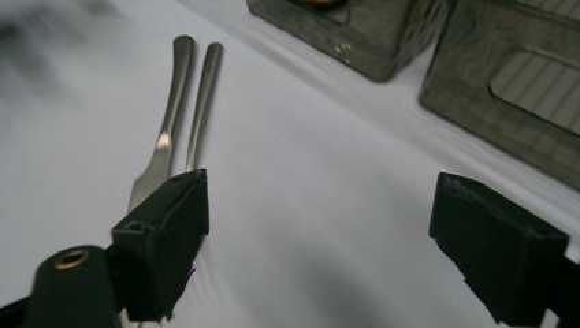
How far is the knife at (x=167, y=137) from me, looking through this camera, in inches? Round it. Approx. 8 inches
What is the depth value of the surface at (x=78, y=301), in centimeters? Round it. Approx. 5 centimeters
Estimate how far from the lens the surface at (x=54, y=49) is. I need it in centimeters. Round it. Approx. 26 centimeters
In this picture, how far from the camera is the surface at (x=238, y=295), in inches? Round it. Approx. 6 inches
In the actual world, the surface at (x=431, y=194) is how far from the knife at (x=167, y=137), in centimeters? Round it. Approx. 16 centimeters
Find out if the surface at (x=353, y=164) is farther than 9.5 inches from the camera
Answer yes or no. No
